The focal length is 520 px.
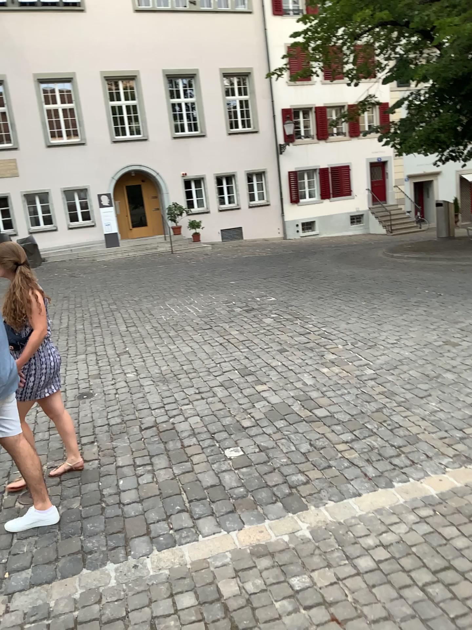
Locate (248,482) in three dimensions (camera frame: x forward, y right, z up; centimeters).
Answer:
(341, 7, -110)

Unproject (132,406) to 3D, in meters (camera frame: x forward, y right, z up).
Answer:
(4.79, -0.95, -0.85)

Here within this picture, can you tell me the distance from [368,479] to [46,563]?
1.93m

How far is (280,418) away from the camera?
4.28 meters

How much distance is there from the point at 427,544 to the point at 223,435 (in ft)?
5.89

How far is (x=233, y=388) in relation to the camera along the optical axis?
16.3ft

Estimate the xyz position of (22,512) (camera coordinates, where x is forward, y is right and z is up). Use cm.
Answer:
(334, -137, -126)

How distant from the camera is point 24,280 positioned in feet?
10.9

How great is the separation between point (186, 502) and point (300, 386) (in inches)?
75.7

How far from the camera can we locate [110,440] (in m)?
4.15

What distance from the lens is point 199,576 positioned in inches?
102

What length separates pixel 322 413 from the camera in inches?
169

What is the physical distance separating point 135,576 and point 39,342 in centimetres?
163

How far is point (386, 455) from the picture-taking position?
3.57 metres

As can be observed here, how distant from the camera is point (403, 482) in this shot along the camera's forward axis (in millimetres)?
3242

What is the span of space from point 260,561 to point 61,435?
5.76 feet

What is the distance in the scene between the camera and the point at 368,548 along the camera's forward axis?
2.67m
